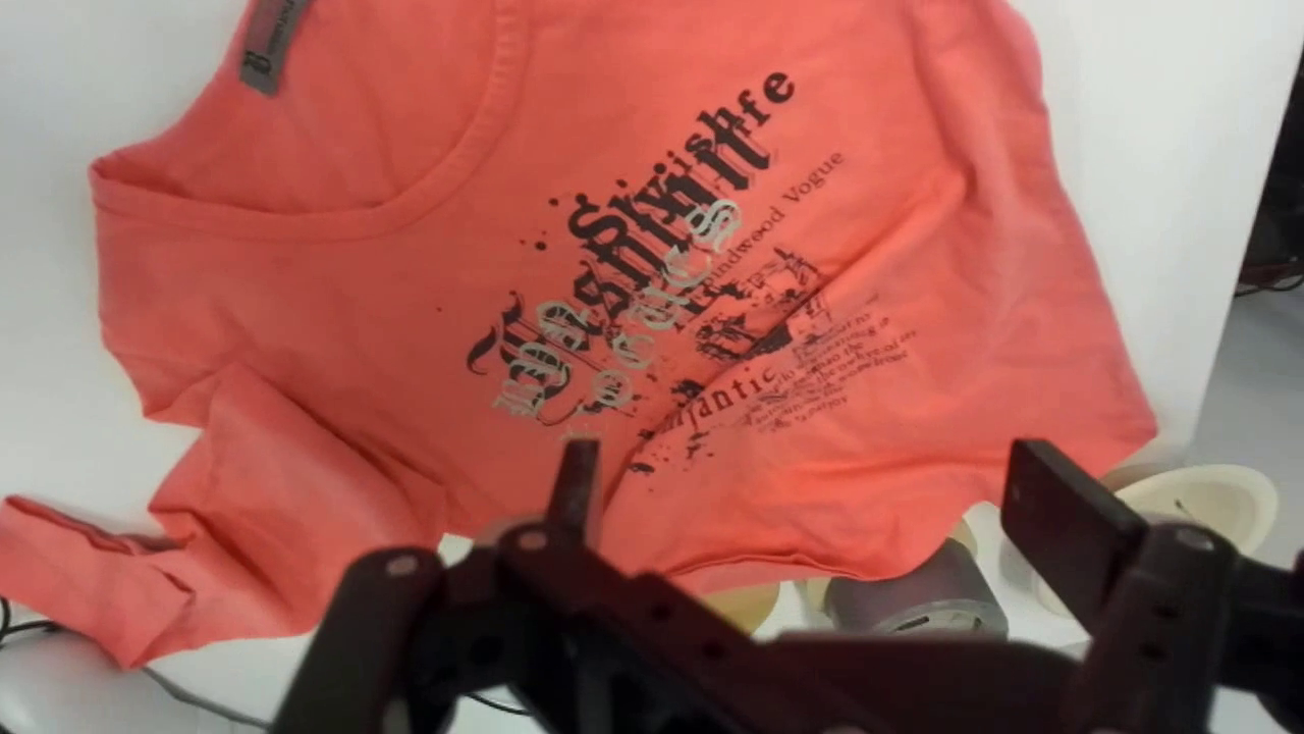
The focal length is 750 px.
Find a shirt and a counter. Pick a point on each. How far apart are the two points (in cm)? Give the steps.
Shirt: pixel (305, 295), depth ~ 34.4 cm
Counter: pixel (60, 92), depth ~ 28.4 cm
Difference in the image plane ~ 9.6 cm
Depth difference = 34.4 - 28.4 = 6.0 cm
Straight-line distance = sqrt(difference in the image plane**2 + depth difference**2) = sqrt(9.6**2 + 6.0**2) = 11.3 cm
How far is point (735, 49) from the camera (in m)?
0.30
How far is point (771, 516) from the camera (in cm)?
46.3
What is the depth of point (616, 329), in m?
0.38
